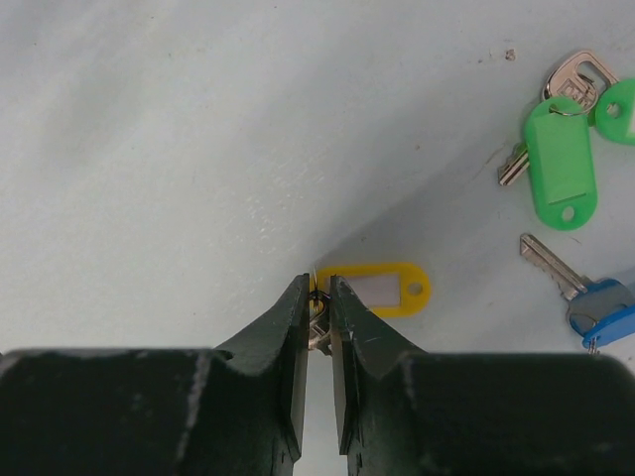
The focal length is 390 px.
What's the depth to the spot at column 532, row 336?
15.3 cm.
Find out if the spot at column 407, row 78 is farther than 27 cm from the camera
Nope.
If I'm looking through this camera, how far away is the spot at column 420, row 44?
14.4 cm.
